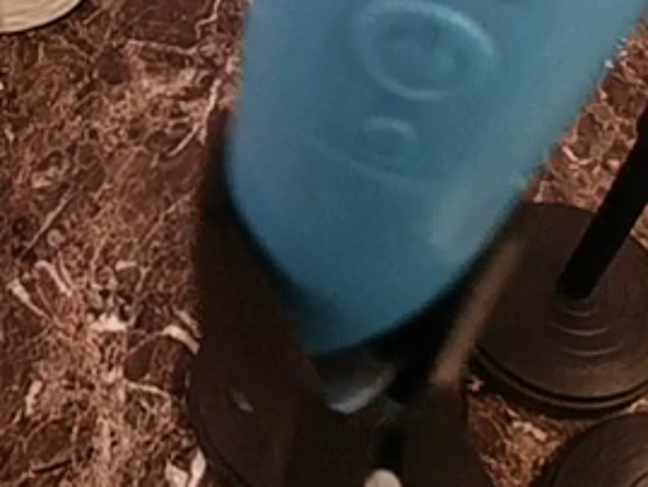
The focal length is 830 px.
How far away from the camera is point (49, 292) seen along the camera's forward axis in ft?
1.159

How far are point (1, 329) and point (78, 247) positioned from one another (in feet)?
0.177

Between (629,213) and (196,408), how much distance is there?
7.33 inches

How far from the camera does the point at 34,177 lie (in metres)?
0.390

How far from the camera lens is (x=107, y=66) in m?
0.440

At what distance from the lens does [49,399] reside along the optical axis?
324mm

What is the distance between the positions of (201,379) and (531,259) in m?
0.157

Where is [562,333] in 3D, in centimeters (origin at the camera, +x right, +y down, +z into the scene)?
(10.3, 4.1, 34.9)

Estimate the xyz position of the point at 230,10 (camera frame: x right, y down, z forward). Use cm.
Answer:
(-5.8, -13.8, 48.1)

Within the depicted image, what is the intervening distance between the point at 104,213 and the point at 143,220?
0.019m

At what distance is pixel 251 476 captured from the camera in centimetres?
30.2

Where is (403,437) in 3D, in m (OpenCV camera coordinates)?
(0.010, 0.025, 0.103)

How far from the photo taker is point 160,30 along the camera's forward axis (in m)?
0.464

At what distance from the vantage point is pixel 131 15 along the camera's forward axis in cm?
46.8

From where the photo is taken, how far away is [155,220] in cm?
38.4

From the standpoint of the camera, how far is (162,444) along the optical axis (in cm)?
31.9
